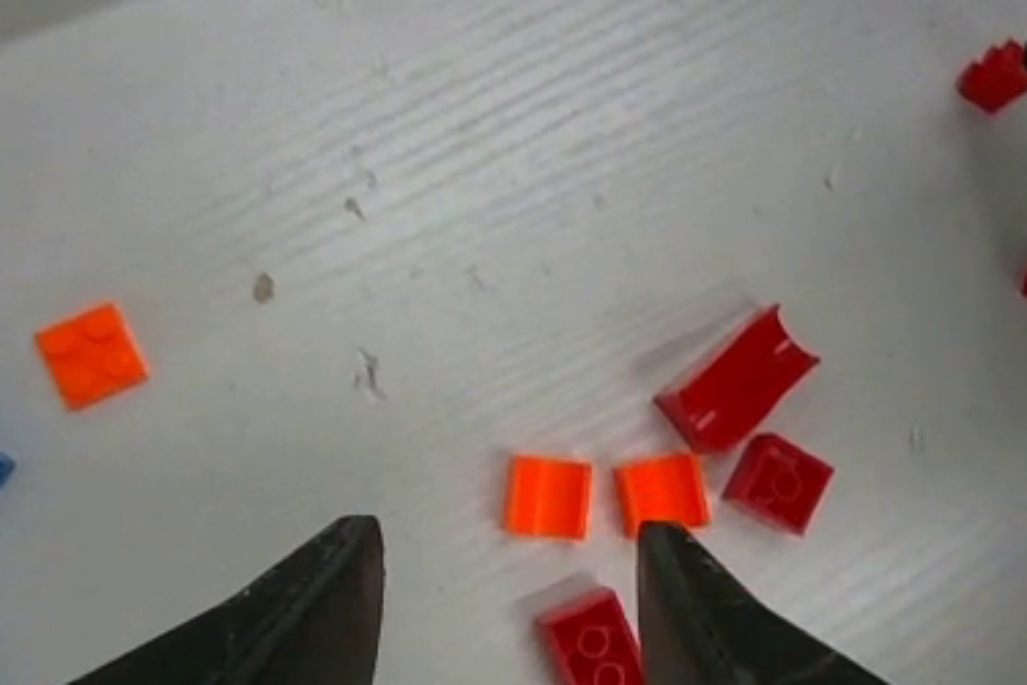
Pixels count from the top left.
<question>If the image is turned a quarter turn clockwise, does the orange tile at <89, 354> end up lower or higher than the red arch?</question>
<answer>Higher</answer>
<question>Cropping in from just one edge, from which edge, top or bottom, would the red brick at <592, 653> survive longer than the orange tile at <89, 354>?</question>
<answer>Top</answer>
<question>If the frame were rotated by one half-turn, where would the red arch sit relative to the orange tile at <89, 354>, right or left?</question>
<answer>Left</answer>
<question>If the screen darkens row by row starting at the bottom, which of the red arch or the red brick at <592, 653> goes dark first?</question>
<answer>The red brick</answer>
